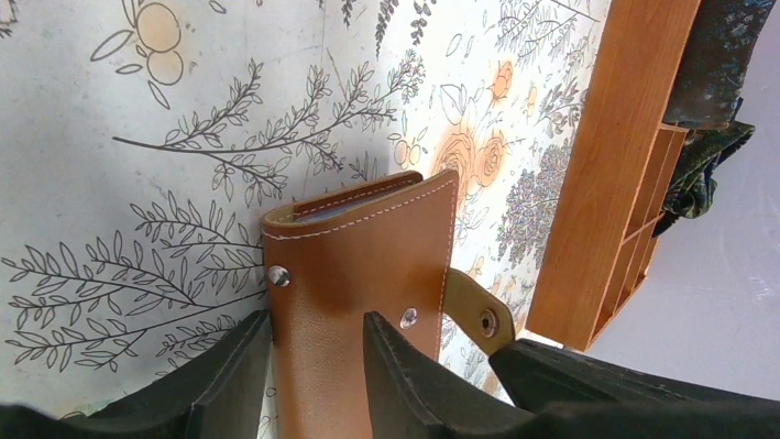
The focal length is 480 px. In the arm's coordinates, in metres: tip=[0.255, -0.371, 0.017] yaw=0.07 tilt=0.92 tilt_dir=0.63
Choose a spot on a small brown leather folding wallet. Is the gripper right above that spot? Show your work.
Small brown leather folding wallet: at (360, 240)
Spot straight below the gripper: (315, 318)
Gap right in the picture ≈ 0.014 m
Gap up in the picture ≈ 0.024 m
Picture right, in the arm's axes = (cos(yaw), sin(yaw)) = (cos(0.07), sin(0.07)) = (0.998, 0.070)
Picture up, in the arm's axes = (-sin(yaw), cos(yaw)) = (-0.070, 0.998)
Move = gap right · picture right + gap up · picture up = 0.014 · (0.998, 0.070) + 0.024 · (-0.070, 0.998) = (0.012, 0.025) m
Target = tip + move = (0.255, -0.371) + (0.012, 0.025) = (0.267, -0.346) m
Length of the move = √(0.012² + 0.025²) = 0.028 m
Lined up (within 0.02 m)? 0.028 ≥ 0.02, so no
